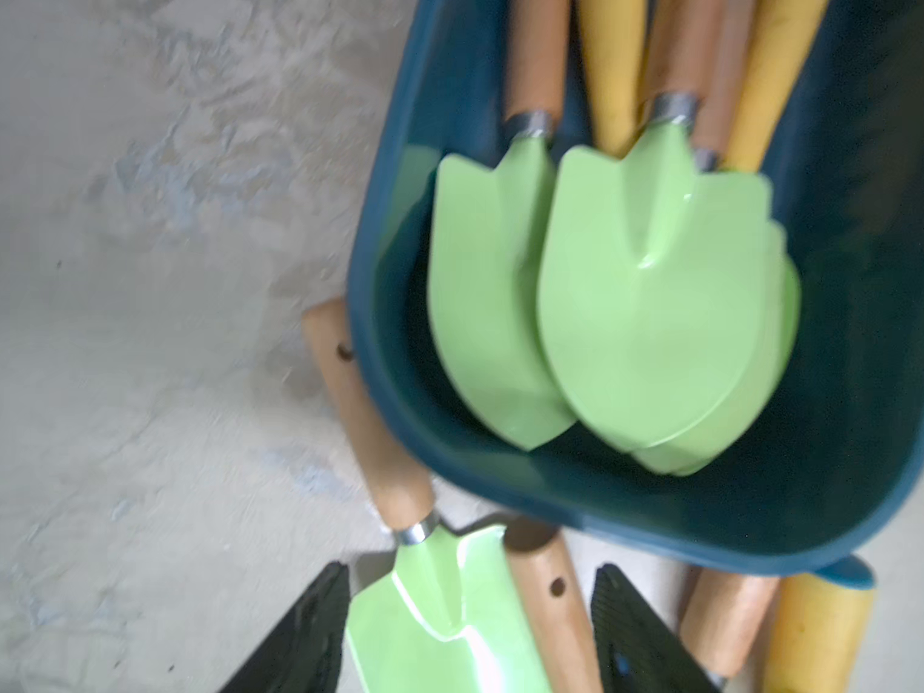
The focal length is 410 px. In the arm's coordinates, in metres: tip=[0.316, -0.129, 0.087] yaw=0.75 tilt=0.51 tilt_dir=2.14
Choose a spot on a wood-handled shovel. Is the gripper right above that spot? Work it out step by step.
Wood-handled shovel: pixel (449, 630)
Where the gripper would land: (463, 492)
Error right in the picture ≈ -0.006 m
Error up in the picture ≈ -0.050 m
Picture right, in the arm's axes = (cos(yaw), sin(yaw)) = (cos(0.75), sin(0.75)) = (0.732, 0.682)
Picture up, in the arm's axes = (-sin(yaw), cos(yaw)) = (-0.682, 0.732)
Move = error right * picture right + error up * picture up = -0.006 * (0.732, 0.682) + (-0.050) * (-0.682, 0.732) = (0.030, -0.041) m
Goal = tip + move = (0.316, -0.129) + (0.030, -0.041) = (0.346, -0.170) m
Distance to move = sqrt(0.030^2 + (-0.041)^2) = 0.051 m
Lined up (within 0.02 m)? 0.051 >= 0.02, so no
